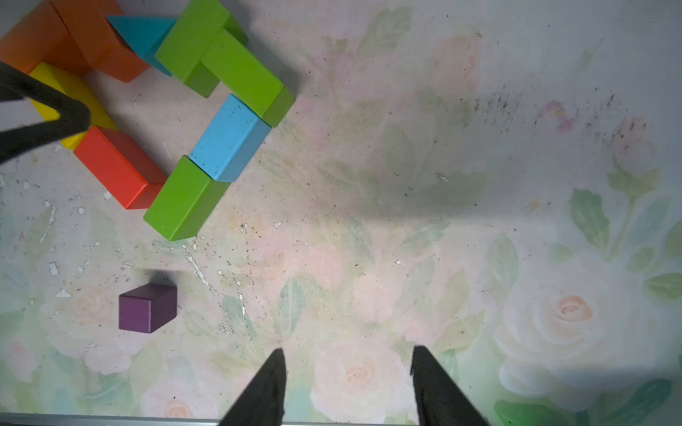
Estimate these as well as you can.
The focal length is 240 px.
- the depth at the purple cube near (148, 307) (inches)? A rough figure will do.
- 8 in
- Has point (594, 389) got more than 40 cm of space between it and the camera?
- no
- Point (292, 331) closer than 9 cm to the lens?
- no
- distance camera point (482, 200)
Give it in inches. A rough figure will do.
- 8 in
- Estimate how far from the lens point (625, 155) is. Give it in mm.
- 200 mm
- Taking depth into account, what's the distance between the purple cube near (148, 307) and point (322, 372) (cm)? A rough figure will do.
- 16 cm
